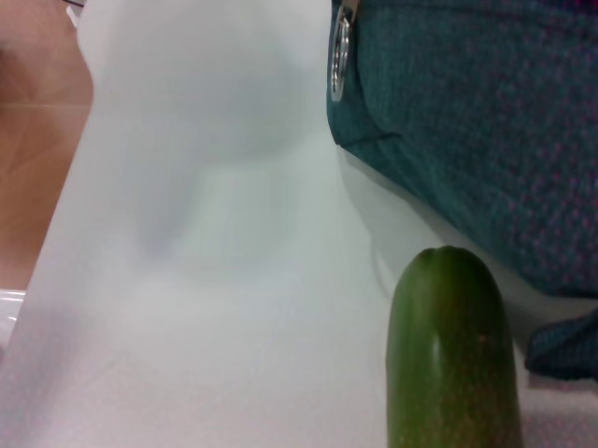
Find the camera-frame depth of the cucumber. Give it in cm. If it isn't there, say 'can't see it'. about 18.5 centimetres
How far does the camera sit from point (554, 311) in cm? about 23.5 centimetres
